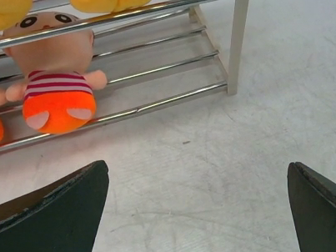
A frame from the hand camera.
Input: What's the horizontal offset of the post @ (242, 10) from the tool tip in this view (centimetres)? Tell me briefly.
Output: Best guess: 4cm to the right.
